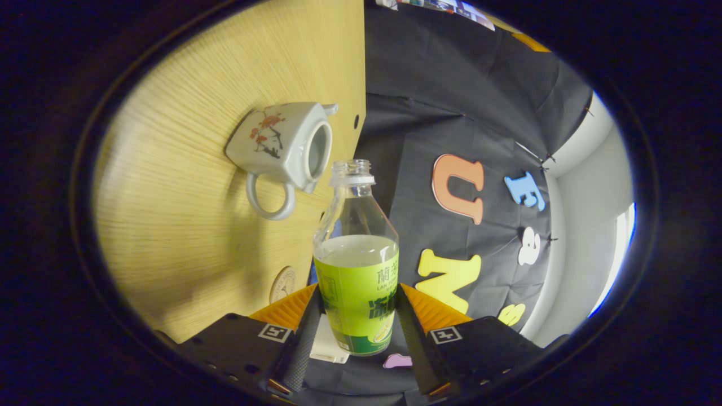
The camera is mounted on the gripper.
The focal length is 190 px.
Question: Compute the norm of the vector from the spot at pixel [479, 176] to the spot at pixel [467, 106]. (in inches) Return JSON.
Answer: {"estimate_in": 16}

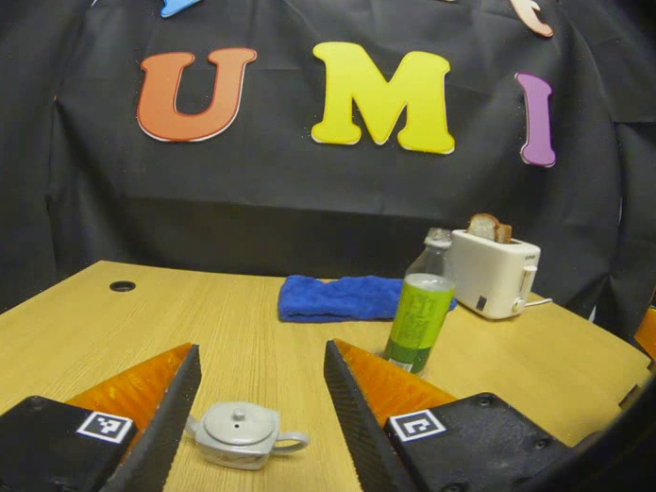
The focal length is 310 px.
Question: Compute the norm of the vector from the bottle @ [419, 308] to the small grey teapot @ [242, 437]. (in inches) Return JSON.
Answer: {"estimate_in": 9}

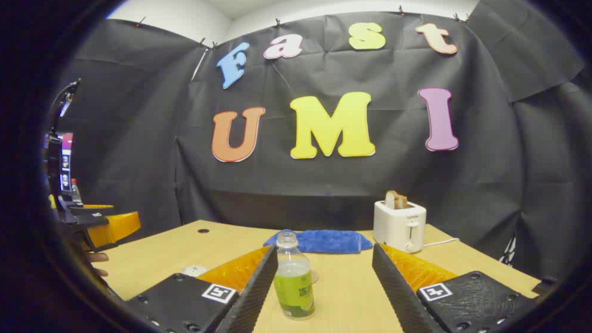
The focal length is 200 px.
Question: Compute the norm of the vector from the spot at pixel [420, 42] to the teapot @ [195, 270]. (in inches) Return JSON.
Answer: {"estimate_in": 54}

